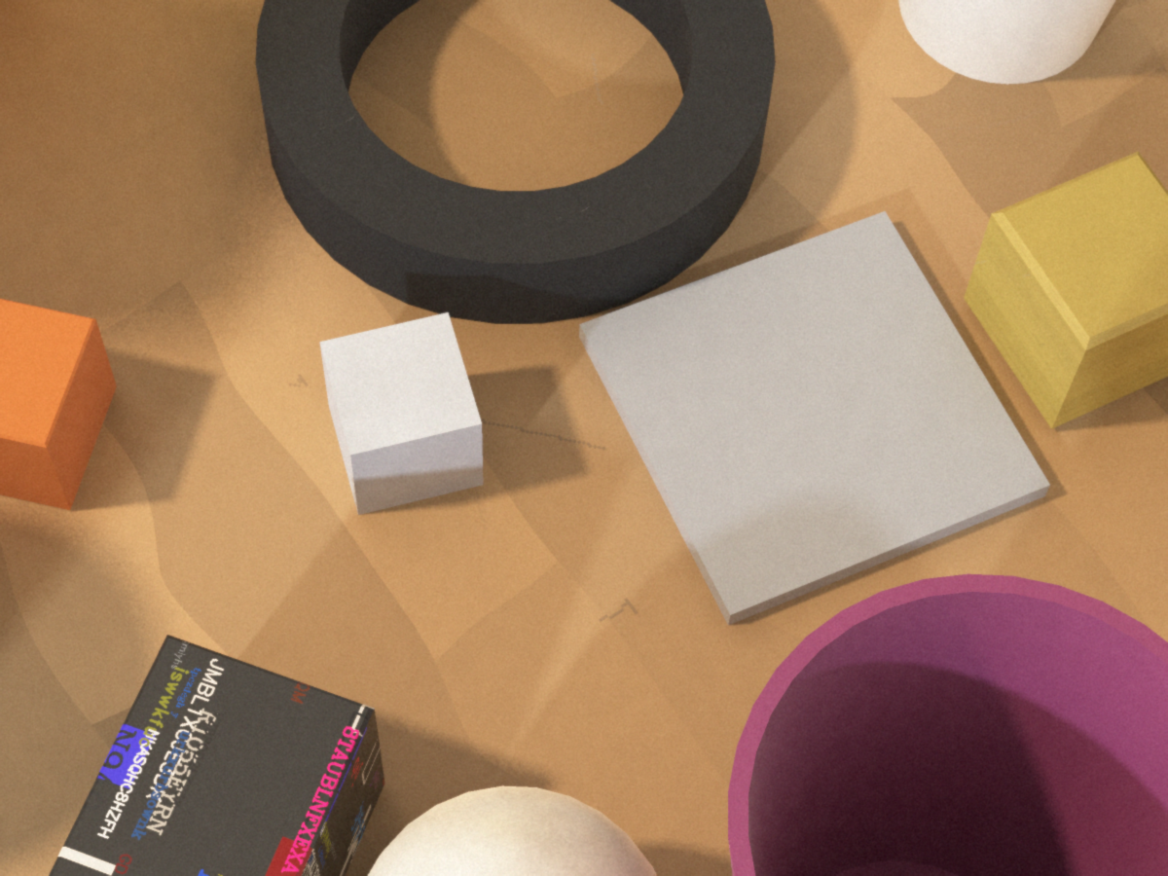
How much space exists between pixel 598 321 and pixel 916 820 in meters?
0.129

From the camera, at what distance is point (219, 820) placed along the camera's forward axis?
397 mm

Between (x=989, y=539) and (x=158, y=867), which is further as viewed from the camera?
(x=989, y=539)

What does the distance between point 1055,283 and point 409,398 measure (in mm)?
130

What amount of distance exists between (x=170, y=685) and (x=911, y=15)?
234 millimetres

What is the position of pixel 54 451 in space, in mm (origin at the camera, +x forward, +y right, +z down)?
(449, -103, 3)

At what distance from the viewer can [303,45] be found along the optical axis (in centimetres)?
49.5

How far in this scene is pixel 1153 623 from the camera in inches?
18.24

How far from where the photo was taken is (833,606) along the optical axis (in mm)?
463

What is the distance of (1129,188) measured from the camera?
47.0 cm

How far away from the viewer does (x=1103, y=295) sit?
18.01 inches

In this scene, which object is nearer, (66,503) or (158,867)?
(158,867)

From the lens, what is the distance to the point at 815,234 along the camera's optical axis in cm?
50.5

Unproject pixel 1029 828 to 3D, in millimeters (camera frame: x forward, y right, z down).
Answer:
(407, 78, 69)

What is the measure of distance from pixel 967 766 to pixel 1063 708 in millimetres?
31

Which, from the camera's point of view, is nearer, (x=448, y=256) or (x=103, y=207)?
(x=448, y=256)

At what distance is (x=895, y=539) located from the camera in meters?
0.465
